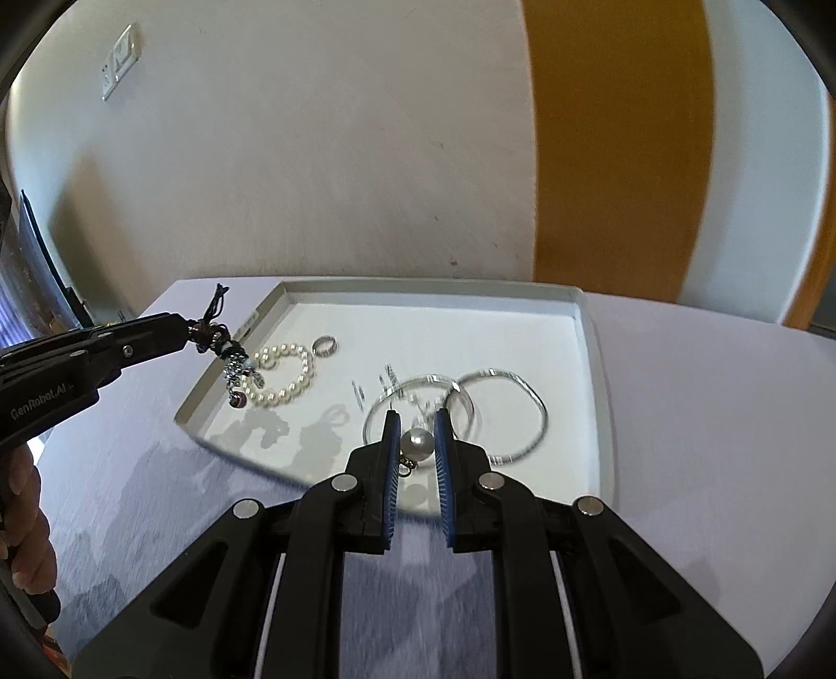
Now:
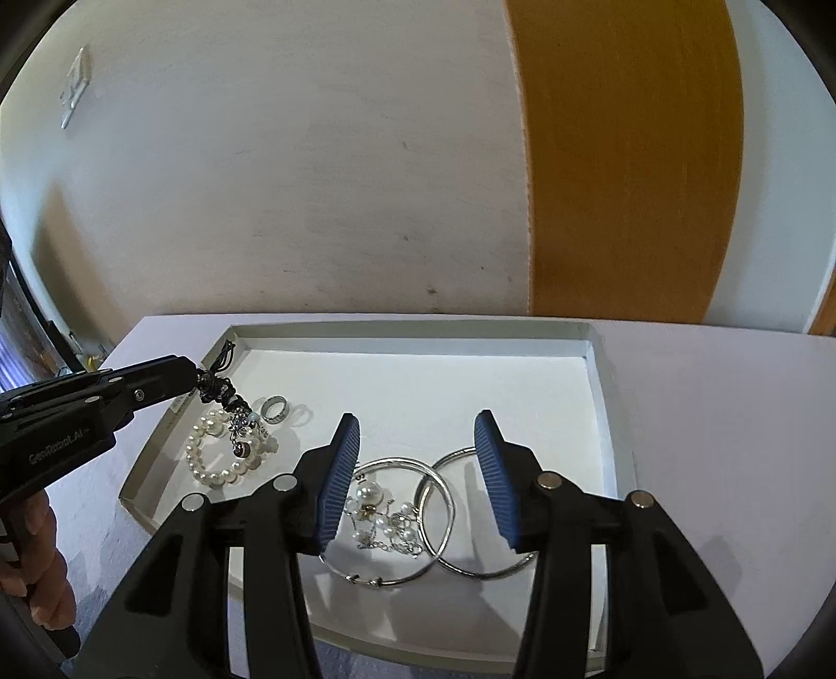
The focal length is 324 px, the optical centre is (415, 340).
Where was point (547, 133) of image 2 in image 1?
[551, 145]
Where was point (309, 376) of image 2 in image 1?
[352, 323]
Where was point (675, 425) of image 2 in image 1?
[645, 371]
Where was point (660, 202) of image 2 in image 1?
[638, 201]
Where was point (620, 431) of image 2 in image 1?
[597, 362]
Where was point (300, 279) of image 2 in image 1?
[340, 247]
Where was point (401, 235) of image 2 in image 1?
[432, 215]
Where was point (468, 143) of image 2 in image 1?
[491, 148]
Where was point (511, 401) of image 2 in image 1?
[516, 343]
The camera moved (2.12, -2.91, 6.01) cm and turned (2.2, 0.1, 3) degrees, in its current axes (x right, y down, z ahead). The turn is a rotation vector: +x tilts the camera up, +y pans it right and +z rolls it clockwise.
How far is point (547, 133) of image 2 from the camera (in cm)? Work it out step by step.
Same point in image 1: (551, 145)
Lens distortion: too large to triangulate
Depth by eye ≈ 15.3 cm
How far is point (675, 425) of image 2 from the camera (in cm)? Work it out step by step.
Same point in image 1: (645, 371)
Lens distortion: too large to triangulate
Depth by eye ≈ 14.4 cm
